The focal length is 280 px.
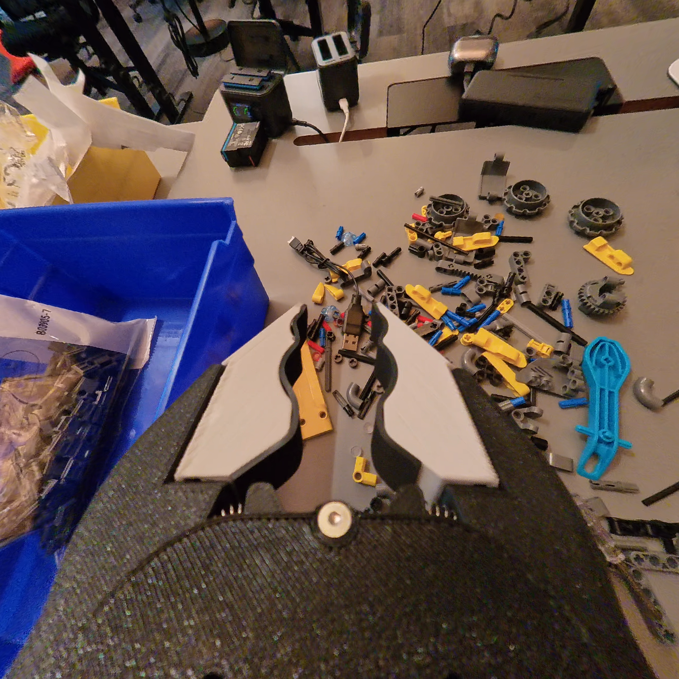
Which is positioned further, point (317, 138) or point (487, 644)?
point (317, 138)

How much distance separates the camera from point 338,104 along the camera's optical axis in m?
0.37

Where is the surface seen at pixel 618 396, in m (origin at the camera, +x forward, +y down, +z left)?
(0.183, 0.037, -0.180)

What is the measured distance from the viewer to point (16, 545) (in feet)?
0.68

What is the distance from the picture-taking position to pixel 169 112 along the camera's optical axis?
1765 millimetres

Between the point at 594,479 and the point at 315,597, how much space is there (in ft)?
0.70

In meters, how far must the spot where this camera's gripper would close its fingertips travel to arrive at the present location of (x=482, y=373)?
0.12

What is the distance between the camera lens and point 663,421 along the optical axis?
185 mm

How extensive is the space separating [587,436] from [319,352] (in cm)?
19.4

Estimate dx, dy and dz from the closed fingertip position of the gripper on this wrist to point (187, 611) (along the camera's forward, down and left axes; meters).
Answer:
(-0.111, 0.054, 0.022)

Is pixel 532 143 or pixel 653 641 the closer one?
pixel 653 641

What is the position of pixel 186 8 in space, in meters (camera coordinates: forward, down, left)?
(2.683, -3.119, 1.440)

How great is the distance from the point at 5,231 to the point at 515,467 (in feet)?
1.19

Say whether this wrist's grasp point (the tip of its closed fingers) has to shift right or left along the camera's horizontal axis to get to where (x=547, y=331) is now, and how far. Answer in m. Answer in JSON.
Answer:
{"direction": "right", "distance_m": 0.161}

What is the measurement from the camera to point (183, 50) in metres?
1.27

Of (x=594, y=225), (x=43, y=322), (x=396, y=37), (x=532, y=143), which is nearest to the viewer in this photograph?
(x=43, y=322)

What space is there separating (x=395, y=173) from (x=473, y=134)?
0.10 meters

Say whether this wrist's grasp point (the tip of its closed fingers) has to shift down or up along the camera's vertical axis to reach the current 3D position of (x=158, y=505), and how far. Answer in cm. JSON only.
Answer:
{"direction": "down", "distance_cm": 4.8}

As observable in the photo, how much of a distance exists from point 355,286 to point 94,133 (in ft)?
1.16

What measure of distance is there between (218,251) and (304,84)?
413 mm

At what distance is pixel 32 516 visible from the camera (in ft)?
0.59

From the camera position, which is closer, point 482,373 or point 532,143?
point 482,373

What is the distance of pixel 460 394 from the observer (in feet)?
0.28

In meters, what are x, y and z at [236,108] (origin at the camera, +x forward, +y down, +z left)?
(0.361, -0.292, 0.130)

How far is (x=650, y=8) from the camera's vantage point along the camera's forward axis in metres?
1.59

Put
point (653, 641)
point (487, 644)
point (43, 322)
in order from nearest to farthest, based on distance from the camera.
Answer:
point (487, 644)
point (653, 641)
point (43, 322)

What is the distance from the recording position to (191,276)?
0.823 ft
